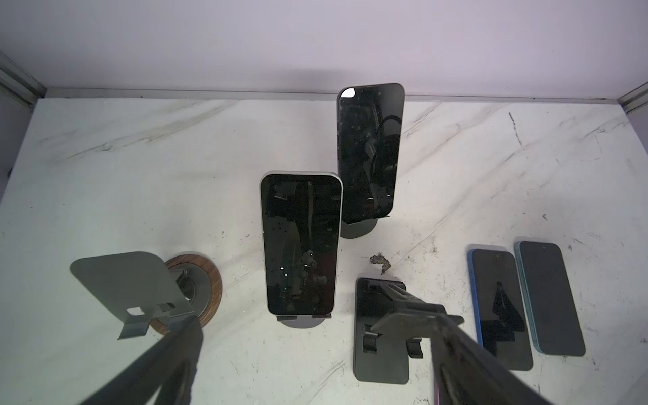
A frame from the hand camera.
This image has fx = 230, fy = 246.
Would the left arm have the shorter reach to the empty stand at pixel (130, 283), if arms stood at the photo's left and right edges?
yes
If the image were cropped to keep only x < width / 2, would the part of the empty stand at pixel (130, 283) be cut out?
no
